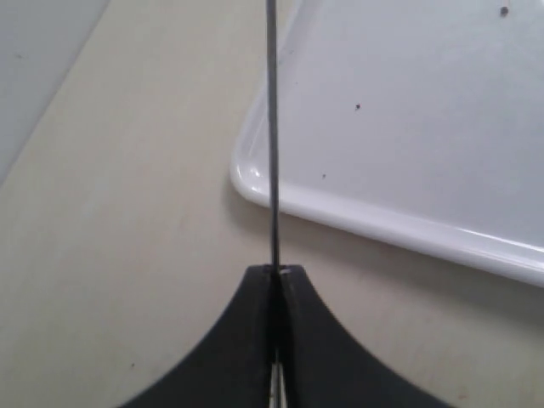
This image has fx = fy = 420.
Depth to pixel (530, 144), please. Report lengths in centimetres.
19.6 centimetres

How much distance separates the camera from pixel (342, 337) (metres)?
0.080 metres

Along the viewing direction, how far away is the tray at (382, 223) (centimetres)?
20.6 centimetres

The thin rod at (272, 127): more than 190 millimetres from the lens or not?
Yes

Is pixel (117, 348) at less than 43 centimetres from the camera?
Yes

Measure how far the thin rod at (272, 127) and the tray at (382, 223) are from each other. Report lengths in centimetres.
9.3 centimetres

